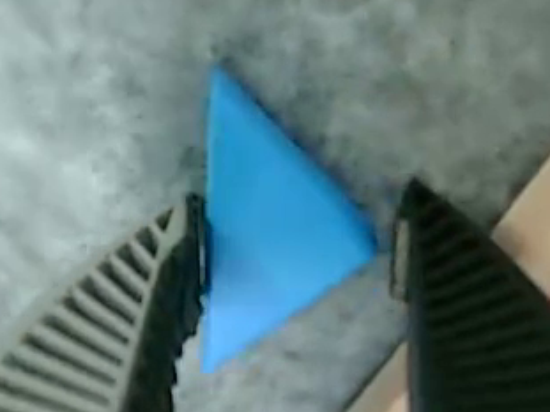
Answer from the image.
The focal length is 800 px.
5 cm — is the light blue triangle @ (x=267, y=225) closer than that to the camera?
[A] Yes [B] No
[B] No
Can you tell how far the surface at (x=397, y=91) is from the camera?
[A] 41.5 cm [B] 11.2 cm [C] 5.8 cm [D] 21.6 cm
[B] 11.2 cm
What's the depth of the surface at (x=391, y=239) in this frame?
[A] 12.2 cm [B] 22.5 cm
[A] 12.2 cm
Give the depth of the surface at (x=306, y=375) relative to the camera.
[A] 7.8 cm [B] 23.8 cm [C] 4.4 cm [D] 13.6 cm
[D] 13.6 cm
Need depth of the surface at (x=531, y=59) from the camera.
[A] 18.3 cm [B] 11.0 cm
[B] 11.0 cm
